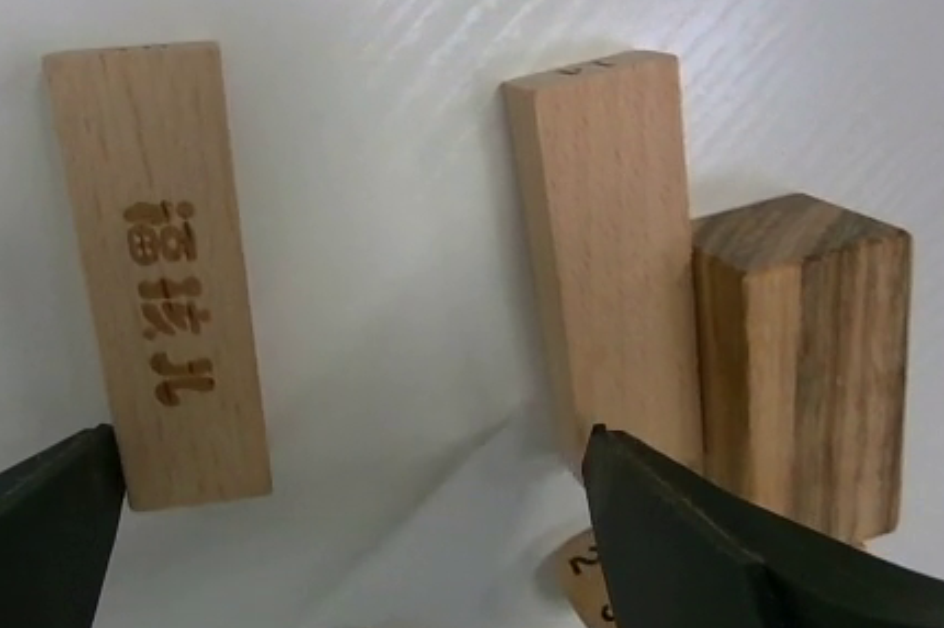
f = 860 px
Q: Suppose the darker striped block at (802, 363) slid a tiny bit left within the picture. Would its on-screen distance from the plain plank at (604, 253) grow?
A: no
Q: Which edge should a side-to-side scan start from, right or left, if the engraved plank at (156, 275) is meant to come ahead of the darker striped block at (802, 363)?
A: left
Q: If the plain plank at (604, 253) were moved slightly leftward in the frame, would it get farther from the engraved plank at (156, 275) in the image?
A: no
